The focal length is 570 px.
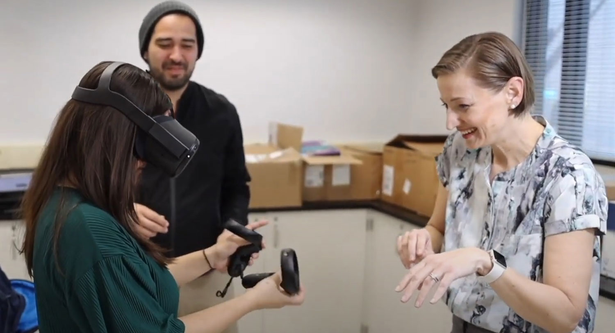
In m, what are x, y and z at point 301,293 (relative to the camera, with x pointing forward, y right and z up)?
(1.39, -0.01, -0.31)

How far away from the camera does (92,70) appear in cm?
107

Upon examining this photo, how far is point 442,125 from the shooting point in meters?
3.33

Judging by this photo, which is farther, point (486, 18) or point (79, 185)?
point (486, 18)

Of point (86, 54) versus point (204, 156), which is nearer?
point (204, 156)

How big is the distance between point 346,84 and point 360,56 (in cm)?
20

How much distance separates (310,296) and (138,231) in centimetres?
216

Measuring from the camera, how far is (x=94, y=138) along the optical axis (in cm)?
100

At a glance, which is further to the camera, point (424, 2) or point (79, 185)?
point (424, 2)

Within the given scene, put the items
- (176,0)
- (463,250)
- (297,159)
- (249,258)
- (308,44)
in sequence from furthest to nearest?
(308,44) > (297,159) > (176,0) > (249,258) > (463,250)

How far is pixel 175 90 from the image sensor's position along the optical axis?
6.68 ft

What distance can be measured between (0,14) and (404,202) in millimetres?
2301

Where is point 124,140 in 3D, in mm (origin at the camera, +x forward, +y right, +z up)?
(1014, -324, 46)

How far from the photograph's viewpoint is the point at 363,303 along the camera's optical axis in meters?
3.26

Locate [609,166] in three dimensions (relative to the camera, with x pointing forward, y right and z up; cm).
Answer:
(237, 125, 0)

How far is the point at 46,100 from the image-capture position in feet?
10.1

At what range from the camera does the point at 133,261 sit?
1.00 m

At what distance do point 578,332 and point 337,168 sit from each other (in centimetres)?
189

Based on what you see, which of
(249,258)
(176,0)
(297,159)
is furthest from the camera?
(297,159)

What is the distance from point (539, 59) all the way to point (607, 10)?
0.41 metres

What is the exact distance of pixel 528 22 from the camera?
2.80 m

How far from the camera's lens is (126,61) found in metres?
3.16

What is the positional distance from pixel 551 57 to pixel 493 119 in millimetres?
1555
